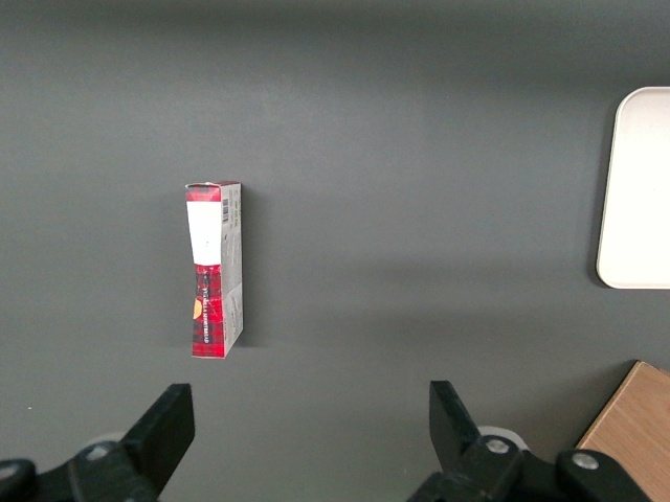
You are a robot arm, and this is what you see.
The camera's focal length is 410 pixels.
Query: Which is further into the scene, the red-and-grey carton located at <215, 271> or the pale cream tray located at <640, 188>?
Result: the pale cream tray
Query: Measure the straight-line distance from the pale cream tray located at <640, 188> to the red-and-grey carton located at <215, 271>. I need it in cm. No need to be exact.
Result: roughly 56 centimeters
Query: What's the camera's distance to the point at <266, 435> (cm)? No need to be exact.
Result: roughly 60 centimeters
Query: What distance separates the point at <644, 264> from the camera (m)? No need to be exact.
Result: roughly 0.56 meters
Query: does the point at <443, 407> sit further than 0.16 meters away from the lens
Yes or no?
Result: no
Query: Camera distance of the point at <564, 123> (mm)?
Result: roughly 523 millimeters
